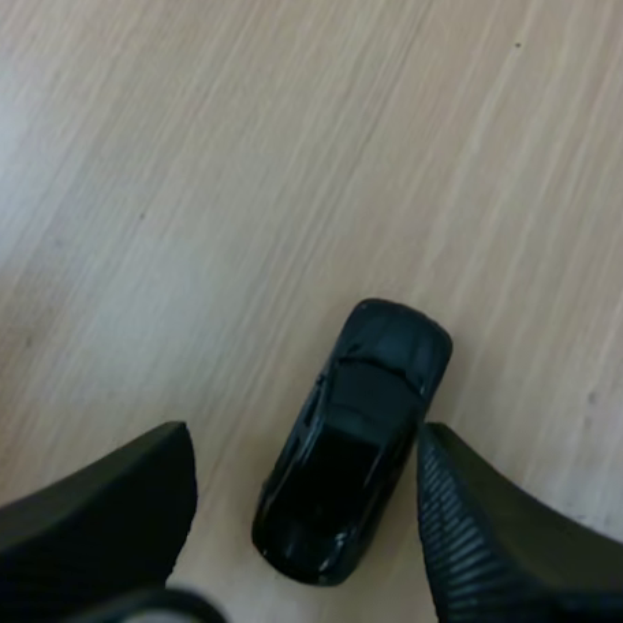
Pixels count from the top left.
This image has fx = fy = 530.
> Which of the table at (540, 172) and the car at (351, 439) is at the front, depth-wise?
Closer: the car
